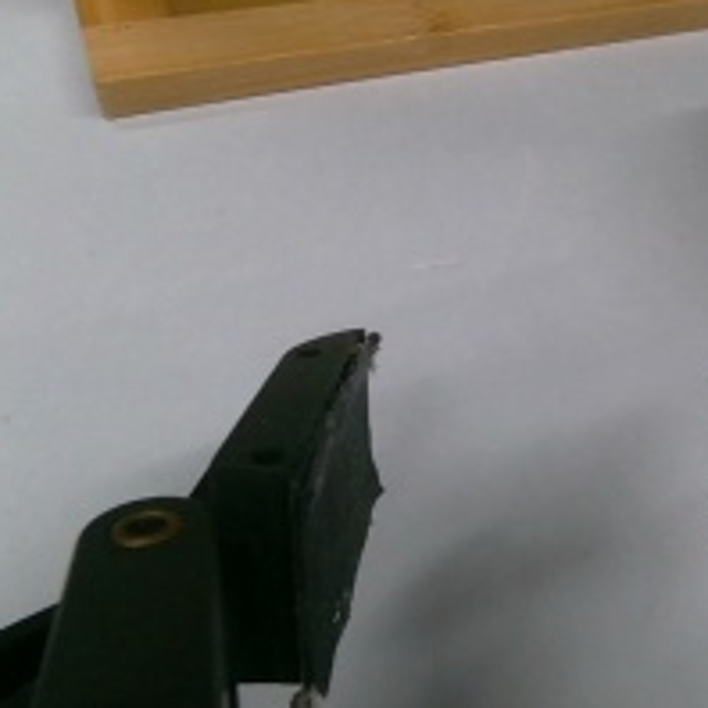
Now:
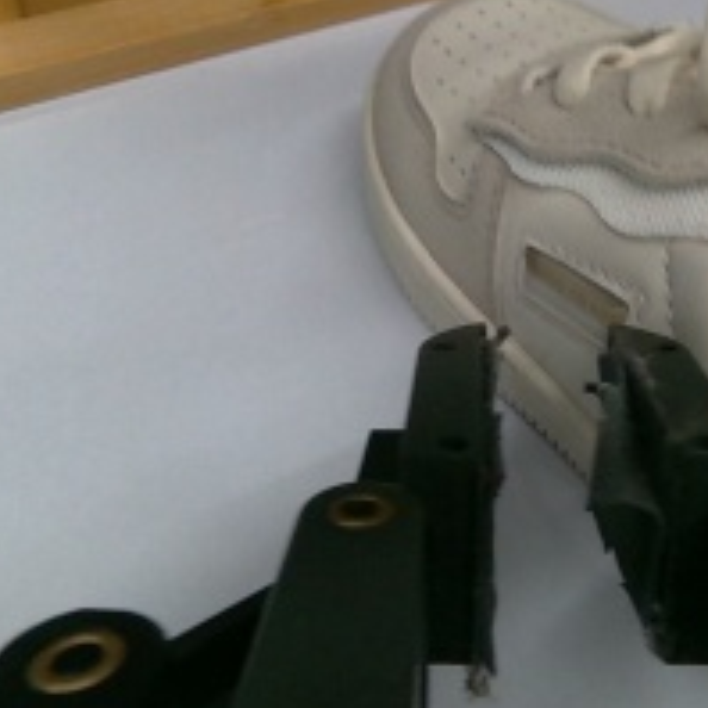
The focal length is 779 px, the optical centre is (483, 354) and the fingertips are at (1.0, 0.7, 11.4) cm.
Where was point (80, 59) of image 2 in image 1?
[231, 66]
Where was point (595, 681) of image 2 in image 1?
out of view
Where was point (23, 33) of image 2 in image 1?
[171, 32]
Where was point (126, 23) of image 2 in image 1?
[282, 33]
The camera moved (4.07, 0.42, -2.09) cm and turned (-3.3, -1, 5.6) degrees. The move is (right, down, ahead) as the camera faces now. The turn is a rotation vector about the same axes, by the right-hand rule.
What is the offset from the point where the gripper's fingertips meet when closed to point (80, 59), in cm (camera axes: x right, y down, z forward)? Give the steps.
Same point in image 1: (231, 66)
Lens distortion: small
Corrected for the turn = (231, 66) rotated by (3.3, 1, -5.6) degrees = (211, 42)
Disparity in x = 211 - 80 = 131 px
Pixels from centre = 211 - 483 = -272 px
Depth = (focal length * move right - pixels from centre * move ahead) / disparity = (779 * 4.07 - (-272) * (-2.09)) / 131 = (3170.53 - 568.48) / 131 = 2602.05 / 131 = 19.9 cm
Right of the camera = (x - centre x) * depth / focal length = (80 - 483) * 19.9 / 779 = -10.3 cm
Down from the camera = (y - centre y) * depth / focal length = (59 - 354) * 19.9 / 779 = -7.5 cm
From the fingertips = (right, down, depth) - fingertips = (-10.3, -7.5, 19.9) - (1.0, 0.7, 11.4) = (-11.3, -8.2, 8.5) cm
Between the fingers? no
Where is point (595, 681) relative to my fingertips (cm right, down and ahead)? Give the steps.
Same point in image 1: out of view, so can't triangulate
Depth by eye ~ 12.9 cm
Right of the camera = (x - centre x) * depth / focal length = (595 - 483) * 12.9 / 779 = 1.9 cm
Down from the camera = (y - centre y) * depth / focal length = (681 - 354) * 12.9 / 779 = 5.4 cm
From the fingertips = (right, down, depth) - fingertips = (1.9, 5.4, 12.9) - (1.0, 0.7, 11.4) = (0.9, 4.7, 1.5) cm
Between the fingers? no
